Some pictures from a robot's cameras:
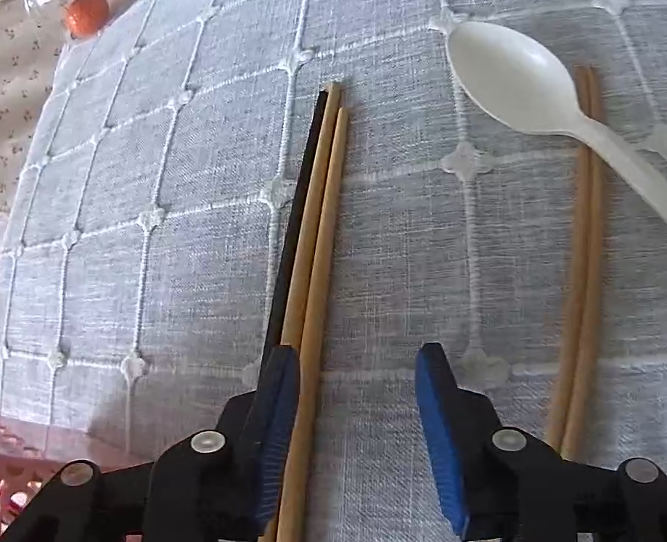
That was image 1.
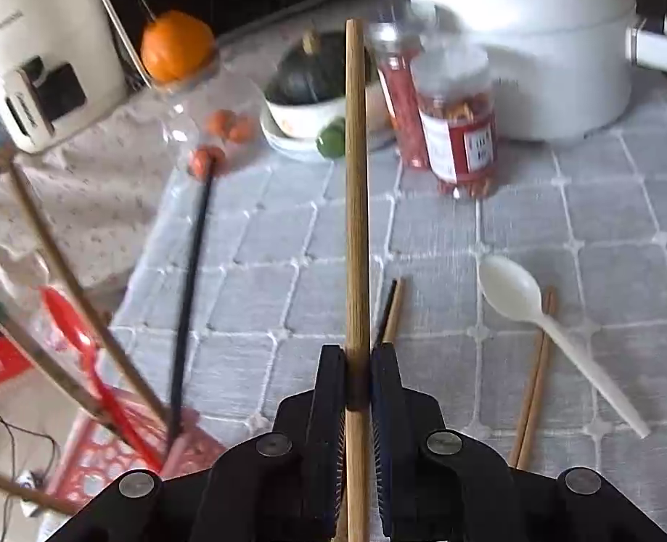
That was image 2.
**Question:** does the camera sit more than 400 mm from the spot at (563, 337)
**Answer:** no

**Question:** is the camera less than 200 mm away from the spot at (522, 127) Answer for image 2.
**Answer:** no

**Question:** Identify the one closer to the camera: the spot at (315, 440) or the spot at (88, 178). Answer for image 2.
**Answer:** the spot at (315, 440)

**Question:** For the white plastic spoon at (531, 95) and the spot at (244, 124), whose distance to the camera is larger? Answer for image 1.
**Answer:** the spot at (244, 124)

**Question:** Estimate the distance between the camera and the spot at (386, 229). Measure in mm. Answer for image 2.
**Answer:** roughly 364 mm

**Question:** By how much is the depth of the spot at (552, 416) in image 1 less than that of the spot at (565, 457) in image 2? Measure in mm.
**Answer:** 98 mm

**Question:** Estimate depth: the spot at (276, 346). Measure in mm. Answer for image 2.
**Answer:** roughly 323 mm

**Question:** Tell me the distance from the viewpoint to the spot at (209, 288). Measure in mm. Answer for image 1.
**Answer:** roughly 172 mm

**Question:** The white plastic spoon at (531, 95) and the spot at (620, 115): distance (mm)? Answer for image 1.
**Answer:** roughly 33 mm

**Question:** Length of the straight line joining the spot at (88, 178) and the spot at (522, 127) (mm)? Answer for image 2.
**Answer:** roughly 595 mm

